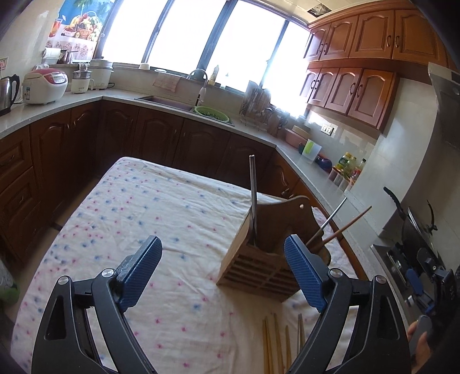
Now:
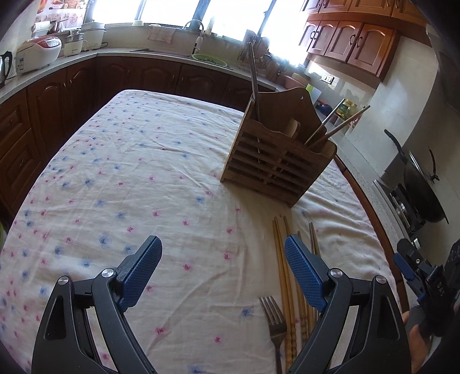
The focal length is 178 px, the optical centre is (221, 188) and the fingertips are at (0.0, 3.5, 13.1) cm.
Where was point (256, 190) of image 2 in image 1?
[250, 292]
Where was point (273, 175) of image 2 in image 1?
[267, 283]
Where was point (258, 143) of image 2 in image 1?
[253, 262]
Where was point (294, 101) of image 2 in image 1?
[293, 211]
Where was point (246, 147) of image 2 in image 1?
[241, 265]
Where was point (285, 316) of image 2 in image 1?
out of view
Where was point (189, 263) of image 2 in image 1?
[188, 362]
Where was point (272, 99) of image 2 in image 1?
[270, 211]
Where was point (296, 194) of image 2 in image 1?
[287, 294]
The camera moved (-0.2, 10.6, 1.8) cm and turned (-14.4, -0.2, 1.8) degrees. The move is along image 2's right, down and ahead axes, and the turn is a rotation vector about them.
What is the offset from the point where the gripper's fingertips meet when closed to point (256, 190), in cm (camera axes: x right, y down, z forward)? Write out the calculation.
Match in image 1: (250, 292)
Lens distortion: too large to triangulate
Estimated depth ≈ 29.6 cm
Right of the camera ≈ 5.9 cm
Down from the camera ≈ 0.2 cm
Offset = (right, down, depth) - fingertips = (5.9, 0.2, 29.6) - (0.0, 3.5, 13.1) = (5.9, -3.3, 16.5) cm
Would closing now pinch that exact spot? no
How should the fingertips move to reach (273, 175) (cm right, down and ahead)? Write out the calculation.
Match in image 1: (267, 283)
Lens distortion: too large to triangulate
Estimated depth ≈ 27.5 cm
Right of the camera ≈ 8.4 cm
Down from the camera ≈ -2.1 cm
Offset = (right, down, depth) - fingertips = (8.4, -2.1, 27.5) - (0.0, 3.5, 13.1) = (8.4, -5.6, 14.4) cm
Would closing now pinch that exact spot? no
